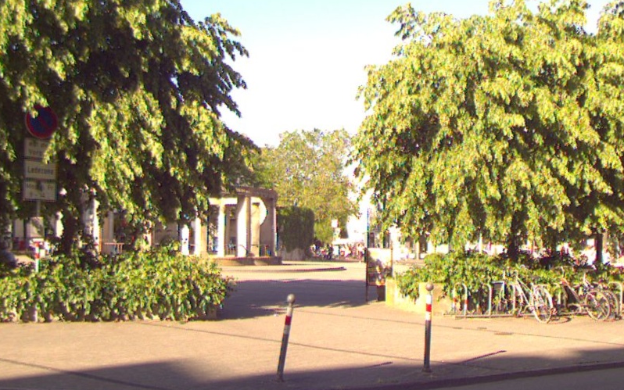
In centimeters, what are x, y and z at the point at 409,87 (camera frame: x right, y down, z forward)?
(217, -229, 1722)

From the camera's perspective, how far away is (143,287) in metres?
13.8

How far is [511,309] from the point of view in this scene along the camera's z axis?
1569cm

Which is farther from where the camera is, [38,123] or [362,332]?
[38,123]

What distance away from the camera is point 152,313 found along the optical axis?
46.4 feet

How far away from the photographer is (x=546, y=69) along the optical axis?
54.8ft

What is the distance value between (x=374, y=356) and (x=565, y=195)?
7.14 m

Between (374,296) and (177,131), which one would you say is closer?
(177,131)

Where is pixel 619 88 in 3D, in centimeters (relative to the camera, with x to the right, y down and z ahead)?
(648, -214, 1624)

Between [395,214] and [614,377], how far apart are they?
9.51 meters

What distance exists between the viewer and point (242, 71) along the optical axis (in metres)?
15.1

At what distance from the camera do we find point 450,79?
15.4 metres

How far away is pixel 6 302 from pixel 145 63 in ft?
15.6

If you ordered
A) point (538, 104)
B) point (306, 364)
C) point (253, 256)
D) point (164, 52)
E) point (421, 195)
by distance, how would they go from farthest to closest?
point (253, 256), point (421, 195), point (538, 104), point (164, 52), point (306, 364)

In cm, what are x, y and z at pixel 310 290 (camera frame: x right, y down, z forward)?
(-2, 236, 1961)

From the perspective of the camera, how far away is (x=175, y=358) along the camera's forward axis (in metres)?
9.61

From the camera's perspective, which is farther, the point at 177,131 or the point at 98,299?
the point at 177,131

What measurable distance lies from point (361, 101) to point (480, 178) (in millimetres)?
3602

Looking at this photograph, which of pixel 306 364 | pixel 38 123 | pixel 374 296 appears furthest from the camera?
pixel 374 296

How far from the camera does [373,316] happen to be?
14421 millimetres

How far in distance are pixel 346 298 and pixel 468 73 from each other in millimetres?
5629

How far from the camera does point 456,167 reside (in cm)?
1572

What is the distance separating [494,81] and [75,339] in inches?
361
